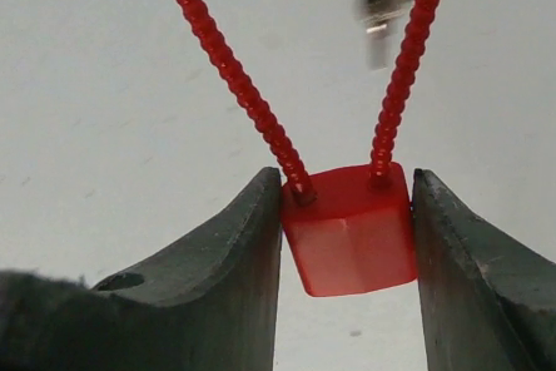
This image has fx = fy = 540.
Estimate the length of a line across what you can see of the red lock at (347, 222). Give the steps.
Actual size ≈ 3.5 cm
Edge pixels: (338, 168), (359, 293)
Apparent size = √((359 - 338)² + (293 - 168)²) = 127 px
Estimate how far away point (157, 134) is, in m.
0.245
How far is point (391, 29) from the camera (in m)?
0.221
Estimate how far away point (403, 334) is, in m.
0.280
